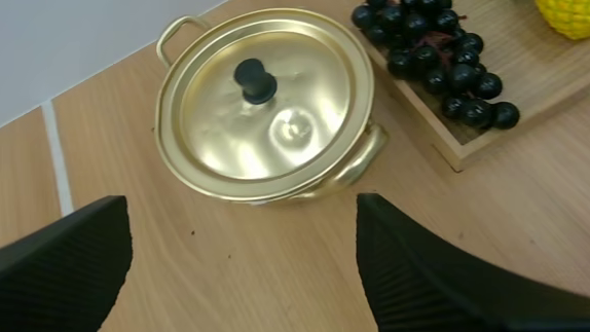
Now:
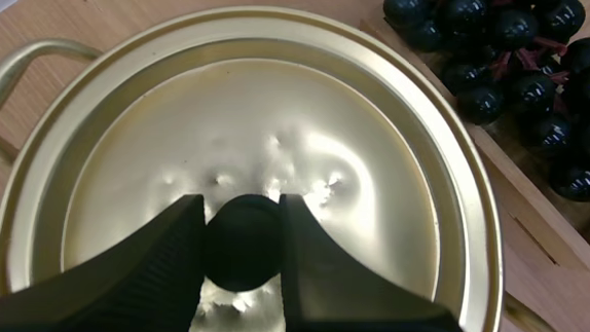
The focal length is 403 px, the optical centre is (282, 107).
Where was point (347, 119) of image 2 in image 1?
[313, 54]
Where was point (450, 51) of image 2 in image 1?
[391, 44]
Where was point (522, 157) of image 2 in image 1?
[436, 105]
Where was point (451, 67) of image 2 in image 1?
[391, 51]
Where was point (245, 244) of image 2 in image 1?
[251, 80]
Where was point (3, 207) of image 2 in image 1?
[162, 82]
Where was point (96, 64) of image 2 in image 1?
[210, 31]
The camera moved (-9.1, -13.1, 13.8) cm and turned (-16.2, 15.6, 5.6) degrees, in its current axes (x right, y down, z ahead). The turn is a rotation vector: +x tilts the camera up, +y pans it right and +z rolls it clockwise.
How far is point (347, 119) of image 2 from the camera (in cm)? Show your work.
Match in image 1: (313, 54)
Lens distortion: small
Without the rotation = (313, 54) rotated by (16.2, -15.6, -5.6) degrees = (188, -70)
Shift in y = -70 - 119 = -189 px
Pixels from centre = -70 - 107 = -177 px
Depth = (focal length * move down - pixels from centre * move ahead) / shift = (403 * (-13.1) - (-177) * 13.8) / (-189) = (-5279.3 - (-2442.6)) / (-189) = -2836.7 / (-189) = 15.0 cm
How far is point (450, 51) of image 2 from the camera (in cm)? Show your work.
Match in image 1: (391, 44)
Lens distortion: small
Without the rotation = (391, 44) rotated by (16.2, -15.6, -5.6) degrees = (270, -83)
Shift in x = 270 - 450 = -180 px
Pixels from centre = 270 - 282 = -12 px
Depth = (focal length * move right - pixels from centre * move ahead) / shift = (403 * (-9.1) - (-12) * 13.8) / (-180) = (-3667.3 - (-165.6)) / (-180) = -3501.7 / (-180) = 19.5 cm
